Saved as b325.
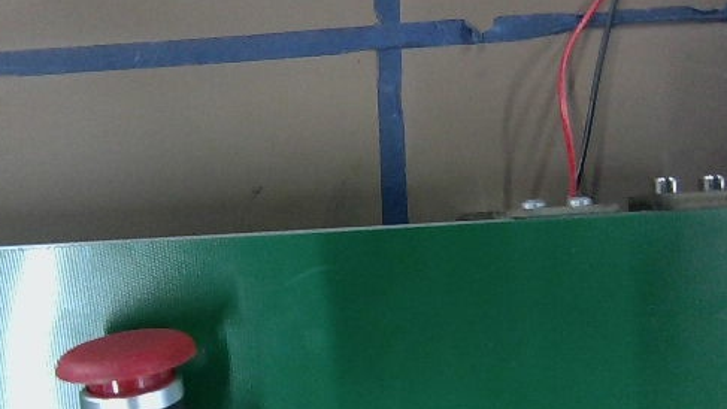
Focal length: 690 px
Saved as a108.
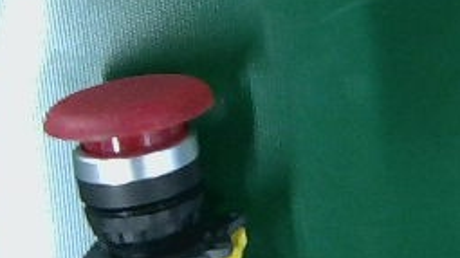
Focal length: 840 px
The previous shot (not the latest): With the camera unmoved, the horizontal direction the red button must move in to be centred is right.
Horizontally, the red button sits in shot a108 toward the left.
